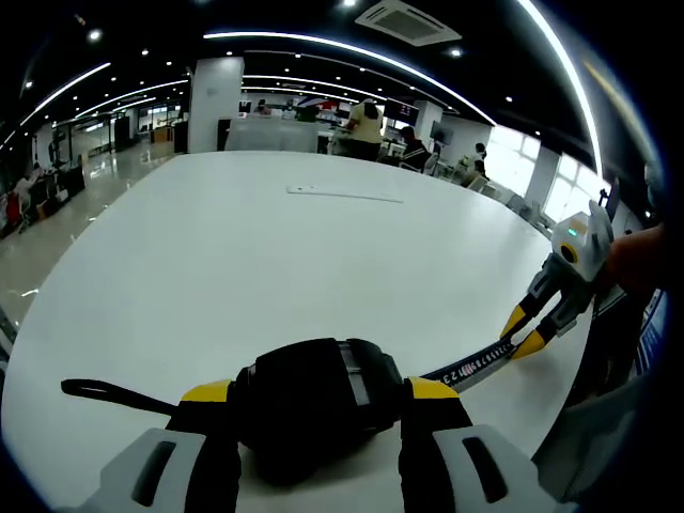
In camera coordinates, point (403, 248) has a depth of 34.7 cm.
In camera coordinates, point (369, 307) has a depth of 23.1 cm.
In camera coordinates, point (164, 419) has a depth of 10.1 cm.
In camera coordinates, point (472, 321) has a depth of 23.7 cm.
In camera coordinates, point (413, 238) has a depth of 38.4 cm.
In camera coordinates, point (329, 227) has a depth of 35.6 cm.
